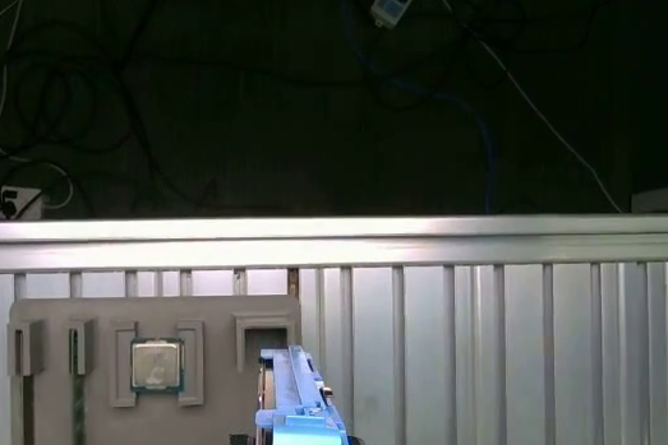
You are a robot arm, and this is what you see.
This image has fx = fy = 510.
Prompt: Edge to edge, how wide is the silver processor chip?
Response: 1.3 in

